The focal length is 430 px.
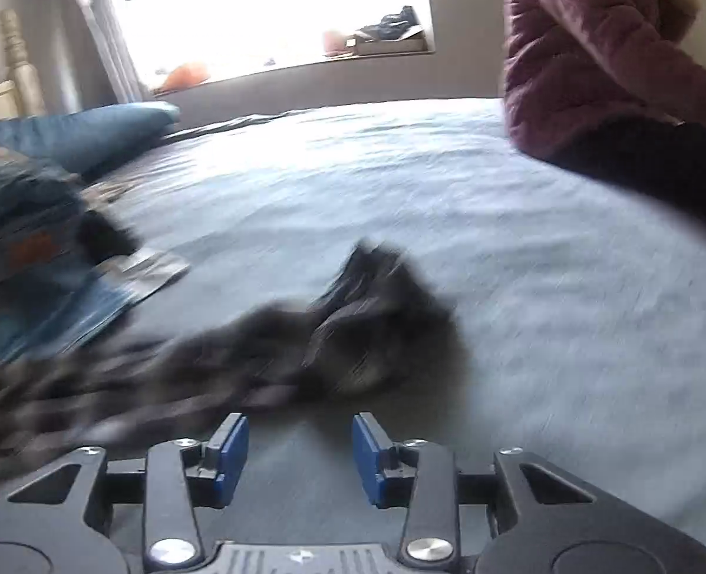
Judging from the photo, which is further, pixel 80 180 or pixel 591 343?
pixel 80 180

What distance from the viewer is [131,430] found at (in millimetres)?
274

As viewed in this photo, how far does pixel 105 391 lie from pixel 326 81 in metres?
1.943

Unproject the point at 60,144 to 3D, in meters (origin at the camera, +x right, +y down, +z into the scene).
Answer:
(-0.740, -0.387, 0.921)

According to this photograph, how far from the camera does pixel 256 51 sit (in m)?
2.317

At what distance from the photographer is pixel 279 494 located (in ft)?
0.756

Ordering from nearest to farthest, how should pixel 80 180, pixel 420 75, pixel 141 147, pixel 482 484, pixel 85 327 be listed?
pixel 482 484 < pixel 85 327 < pixel 80 180 < pixel 141 147 < pixel 420 75

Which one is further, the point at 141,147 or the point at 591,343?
the point at 141,147

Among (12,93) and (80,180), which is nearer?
(80,180)

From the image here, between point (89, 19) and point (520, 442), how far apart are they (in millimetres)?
2224

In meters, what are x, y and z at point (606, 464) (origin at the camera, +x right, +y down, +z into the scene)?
(0.154, 0.101, 0.217)

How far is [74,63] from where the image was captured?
1.602 m

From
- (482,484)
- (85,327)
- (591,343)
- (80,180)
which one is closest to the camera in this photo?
(482,484)

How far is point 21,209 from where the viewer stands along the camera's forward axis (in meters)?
0.472

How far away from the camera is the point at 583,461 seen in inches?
8.76

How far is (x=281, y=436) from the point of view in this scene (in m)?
0.268

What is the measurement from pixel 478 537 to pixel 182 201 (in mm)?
699

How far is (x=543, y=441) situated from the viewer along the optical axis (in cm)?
24.1

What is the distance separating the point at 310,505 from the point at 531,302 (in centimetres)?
25.2

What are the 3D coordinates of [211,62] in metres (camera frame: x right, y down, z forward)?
(-0.717, -1.215, 2.064)

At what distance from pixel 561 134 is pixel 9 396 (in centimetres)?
85.1

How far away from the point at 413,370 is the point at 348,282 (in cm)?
8.3

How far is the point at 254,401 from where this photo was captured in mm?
296
